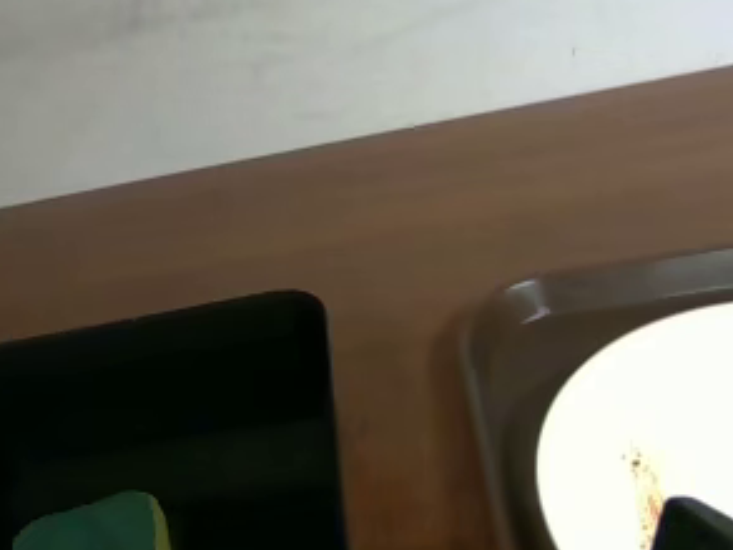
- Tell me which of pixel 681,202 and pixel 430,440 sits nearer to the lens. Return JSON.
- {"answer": "pixel 430,440"}
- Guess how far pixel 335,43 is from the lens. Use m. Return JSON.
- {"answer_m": 0.585}
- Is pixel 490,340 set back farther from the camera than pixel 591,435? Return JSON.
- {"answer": true}
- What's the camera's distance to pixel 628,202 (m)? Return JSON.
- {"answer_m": 0.477}
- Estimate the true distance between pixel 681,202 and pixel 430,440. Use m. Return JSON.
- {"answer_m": 0.219}
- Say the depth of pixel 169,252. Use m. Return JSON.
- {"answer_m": 0.519}
